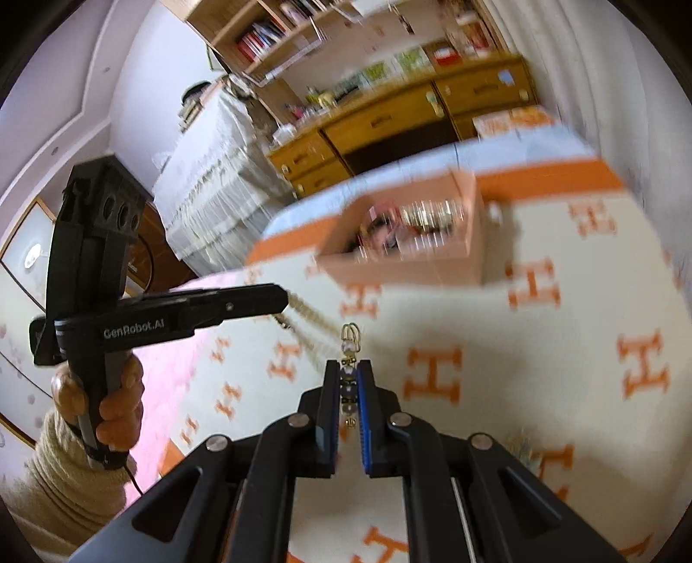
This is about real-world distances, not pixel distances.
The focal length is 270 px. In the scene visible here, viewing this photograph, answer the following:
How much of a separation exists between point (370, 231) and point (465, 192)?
12.9 cm

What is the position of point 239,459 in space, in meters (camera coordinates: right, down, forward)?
(-0.032, 0.052, 0.061)

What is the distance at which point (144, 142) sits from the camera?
1645 millimetres

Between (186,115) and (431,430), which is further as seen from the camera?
(186,115)

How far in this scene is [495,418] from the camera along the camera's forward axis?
0.14 metres

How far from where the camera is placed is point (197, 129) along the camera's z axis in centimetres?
124.2

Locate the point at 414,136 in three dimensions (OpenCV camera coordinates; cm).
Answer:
(26.8, -57.7, 91.2)

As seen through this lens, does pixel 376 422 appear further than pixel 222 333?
No

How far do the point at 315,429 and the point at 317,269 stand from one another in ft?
1.00

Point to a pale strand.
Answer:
(316, 323)

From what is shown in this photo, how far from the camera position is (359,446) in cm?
18.1

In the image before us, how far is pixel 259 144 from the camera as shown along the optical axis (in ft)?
4.04

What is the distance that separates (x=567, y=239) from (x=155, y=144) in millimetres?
2633

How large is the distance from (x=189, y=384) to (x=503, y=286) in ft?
1.62

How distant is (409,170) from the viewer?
417 mm

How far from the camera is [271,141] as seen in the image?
49.57 inches

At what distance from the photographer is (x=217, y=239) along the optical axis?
165.9 cm

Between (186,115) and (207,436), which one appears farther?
(186,115)

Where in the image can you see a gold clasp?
(350, 336)
